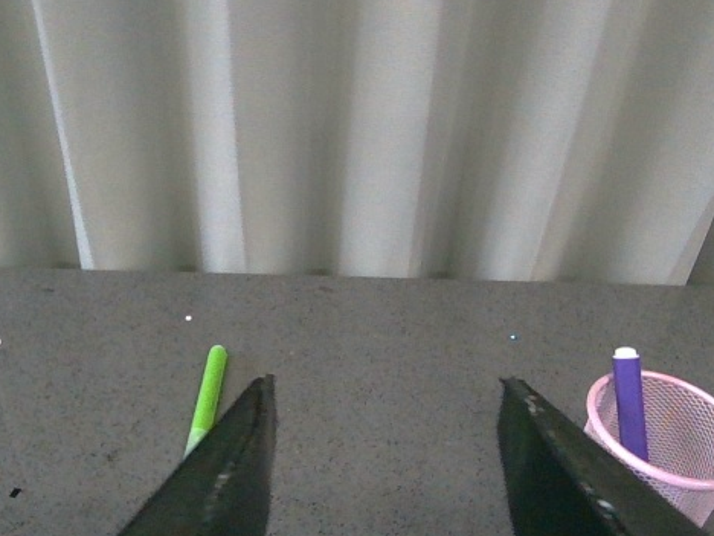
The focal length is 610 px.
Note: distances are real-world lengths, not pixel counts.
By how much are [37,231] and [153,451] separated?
0.343 metres

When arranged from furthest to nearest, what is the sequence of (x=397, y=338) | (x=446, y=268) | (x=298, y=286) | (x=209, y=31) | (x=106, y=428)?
(x=446, y=268) > (x=298, y=286) > (x=397, y=338) > (x=209, y=31) > (x=106, y=428)

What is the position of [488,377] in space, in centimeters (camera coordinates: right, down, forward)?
(11.3, 9.5, 53.1)

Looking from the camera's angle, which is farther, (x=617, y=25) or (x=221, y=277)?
(x=221, y=277)

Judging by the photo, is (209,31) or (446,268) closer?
(209,31)

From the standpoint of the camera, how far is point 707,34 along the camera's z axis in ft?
1.818

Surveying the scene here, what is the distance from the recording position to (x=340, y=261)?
0.676 meters

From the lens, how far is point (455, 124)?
1.986ft

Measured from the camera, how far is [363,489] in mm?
420

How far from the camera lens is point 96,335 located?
1.762ft

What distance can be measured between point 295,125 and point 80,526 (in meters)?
0.381

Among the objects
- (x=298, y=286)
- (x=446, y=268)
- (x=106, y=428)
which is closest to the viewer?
(x=106, y=428)

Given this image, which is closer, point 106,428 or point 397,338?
point 106,428

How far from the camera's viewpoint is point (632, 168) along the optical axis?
640 millimetres

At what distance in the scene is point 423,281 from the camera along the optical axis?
2.165 ft

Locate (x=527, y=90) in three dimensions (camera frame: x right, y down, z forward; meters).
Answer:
(0.157, -0.164, 0.572)

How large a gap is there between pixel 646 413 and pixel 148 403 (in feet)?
1.178

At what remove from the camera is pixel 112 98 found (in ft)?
1.797

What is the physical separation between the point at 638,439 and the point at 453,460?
12.8 cm

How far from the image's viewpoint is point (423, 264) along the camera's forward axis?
0.672 meters

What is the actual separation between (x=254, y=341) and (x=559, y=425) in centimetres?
47.9

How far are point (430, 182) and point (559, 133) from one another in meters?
0.126

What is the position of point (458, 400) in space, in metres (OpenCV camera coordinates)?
(0.083, 0.109, 0.503)
